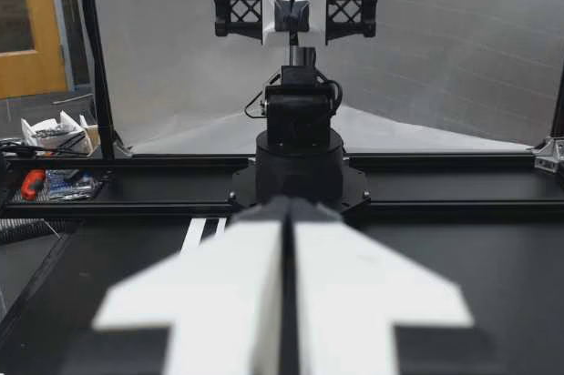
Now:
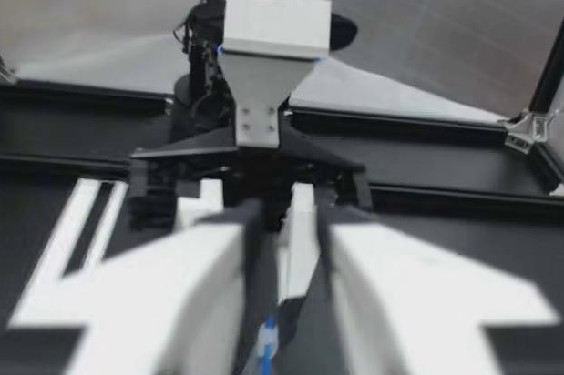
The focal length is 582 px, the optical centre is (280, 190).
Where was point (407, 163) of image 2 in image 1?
[449, 186]
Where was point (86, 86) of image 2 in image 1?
[185, 153]
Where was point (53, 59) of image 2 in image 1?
[156, 139]
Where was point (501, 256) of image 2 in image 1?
[533, 244]
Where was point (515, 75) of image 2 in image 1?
[537, 110]
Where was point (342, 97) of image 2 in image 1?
[389, 144]
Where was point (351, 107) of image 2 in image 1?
[398, 151]
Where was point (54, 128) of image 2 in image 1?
[165, 185]
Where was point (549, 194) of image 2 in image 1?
out of view
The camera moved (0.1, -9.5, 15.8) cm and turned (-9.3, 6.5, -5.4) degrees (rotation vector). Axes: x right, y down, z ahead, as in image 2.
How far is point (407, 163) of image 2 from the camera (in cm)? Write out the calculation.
In image 1: (449, 186)
Lens distortion: small
Corrected for the turn = (449, 186) rotated by (9.3, -6.5, 5.4) degrees = (385, 105)
Parallax in y = 105 − 163 = -58 px
Pixels from centre = 105 − 190 = -85 px
Depth = (focal length × move down − pixels from centre × move ahead) ÷ parallax = (582 × (-9.5) − (-85) × 15.8) ÷ (-58) = (-5529 − (-1343)) ÷ (-58) = -4186 ÷ (-58) = 72.2 cm
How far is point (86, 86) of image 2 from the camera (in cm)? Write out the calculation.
In image 1: (185, 153)
Lens distortion: small
Corrected for the turn = (185, 153) rotated by (9.3, -6.5, 5.4) degrees = (121, 42)
Parallax in y = 42 − 86 = -44 px
Pixels from centre = 42 − 190 = -148 px
Depth = (focal length × move down − pixels from centre × move ahead) ÷ parallax = (582 × (-9.5) − (-148) × 15.8) ÷ (-44) = (-5529 − (-2338.4)) ÷ (-44) = -3190.6 ÷ (-44) = 72.5 cm
